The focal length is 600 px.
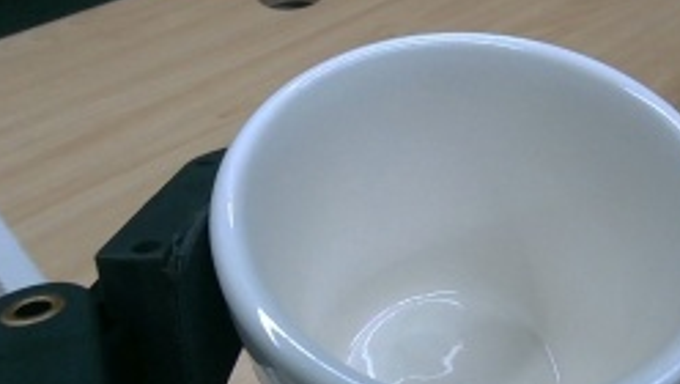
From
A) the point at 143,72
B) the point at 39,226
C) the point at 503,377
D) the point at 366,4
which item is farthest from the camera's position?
the point at 366,4

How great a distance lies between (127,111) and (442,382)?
0.32 meters

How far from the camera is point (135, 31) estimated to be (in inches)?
17.64

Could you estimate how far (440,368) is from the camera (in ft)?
0.36

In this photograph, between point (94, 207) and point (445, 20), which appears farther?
point (445, 20)

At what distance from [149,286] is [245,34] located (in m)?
0.39

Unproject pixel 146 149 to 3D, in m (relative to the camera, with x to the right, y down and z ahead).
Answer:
(-0.106, -0.023, 0.351)

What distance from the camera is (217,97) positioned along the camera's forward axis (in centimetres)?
38.2

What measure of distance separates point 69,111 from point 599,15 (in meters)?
0.36

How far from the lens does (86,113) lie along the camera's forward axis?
37.9 centimetres

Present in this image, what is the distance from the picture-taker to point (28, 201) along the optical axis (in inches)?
12.88

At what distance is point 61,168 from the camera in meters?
0.34

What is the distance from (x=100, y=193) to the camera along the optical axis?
1.074 feet

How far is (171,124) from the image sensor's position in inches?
14.39

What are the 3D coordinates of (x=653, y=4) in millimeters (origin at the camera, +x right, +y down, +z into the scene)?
(242, -146, 432)

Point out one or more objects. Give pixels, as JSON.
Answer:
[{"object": "white cup", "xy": [478, 275]}]

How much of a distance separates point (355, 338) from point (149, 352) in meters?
0.05
